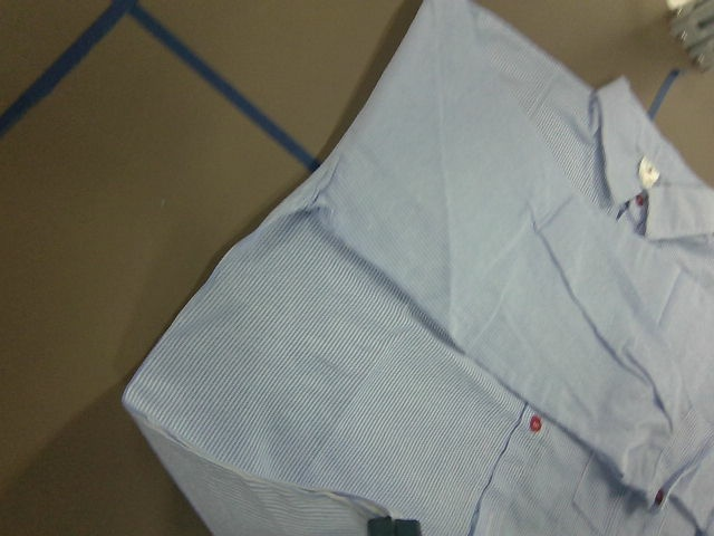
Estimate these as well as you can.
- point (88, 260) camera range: 30.5 cm
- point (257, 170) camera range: 35.1 cm
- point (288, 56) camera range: 36.8 cm
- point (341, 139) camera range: 37.7 cm
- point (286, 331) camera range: 34.8 cm
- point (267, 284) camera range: 34.7 cm
